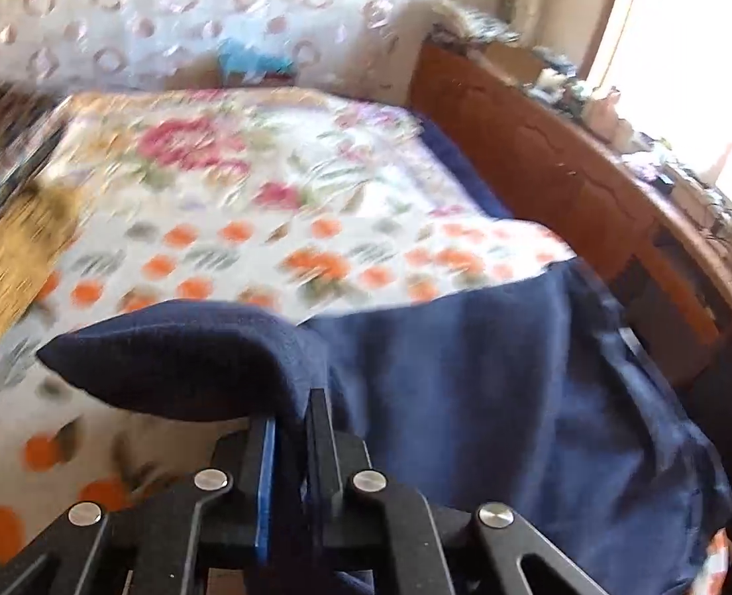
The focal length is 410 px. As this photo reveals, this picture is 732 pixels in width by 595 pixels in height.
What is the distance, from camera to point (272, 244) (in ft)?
0.951

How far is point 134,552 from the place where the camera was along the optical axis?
5.5cm

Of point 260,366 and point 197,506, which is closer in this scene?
point 197,506

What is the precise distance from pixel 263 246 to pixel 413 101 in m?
1.979

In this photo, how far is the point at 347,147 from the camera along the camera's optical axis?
1031 mm

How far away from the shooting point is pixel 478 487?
0.176m

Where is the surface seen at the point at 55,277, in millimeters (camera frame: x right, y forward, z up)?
(-194, 205, 13)

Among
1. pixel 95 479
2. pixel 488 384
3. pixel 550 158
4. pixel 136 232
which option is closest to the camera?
pixel 95 479

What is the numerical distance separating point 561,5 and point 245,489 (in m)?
2.230

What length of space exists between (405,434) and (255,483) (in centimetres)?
11.3

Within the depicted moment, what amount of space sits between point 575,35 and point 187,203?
6.126ft

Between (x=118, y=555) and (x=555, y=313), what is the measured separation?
0.939ft

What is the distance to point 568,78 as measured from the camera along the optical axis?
1.479 m

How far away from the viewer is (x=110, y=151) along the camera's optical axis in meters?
0.755

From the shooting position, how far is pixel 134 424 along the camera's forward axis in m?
0.168

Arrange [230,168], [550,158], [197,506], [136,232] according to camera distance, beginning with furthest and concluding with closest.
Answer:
[550,158] → [230,168] → [136,232] → [197,506]

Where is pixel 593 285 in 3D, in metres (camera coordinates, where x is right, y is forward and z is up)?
(0.197, 0.315, 0.010)

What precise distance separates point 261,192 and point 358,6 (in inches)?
54.24

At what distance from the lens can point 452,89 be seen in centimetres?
172.4

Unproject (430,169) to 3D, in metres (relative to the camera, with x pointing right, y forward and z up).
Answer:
(0.189, 1.102, 0.353)

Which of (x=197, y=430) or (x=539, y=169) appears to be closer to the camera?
(x=197, y=430)

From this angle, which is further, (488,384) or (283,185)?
(283,185)

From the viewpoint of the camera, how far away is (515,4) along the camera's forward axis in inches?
61.76
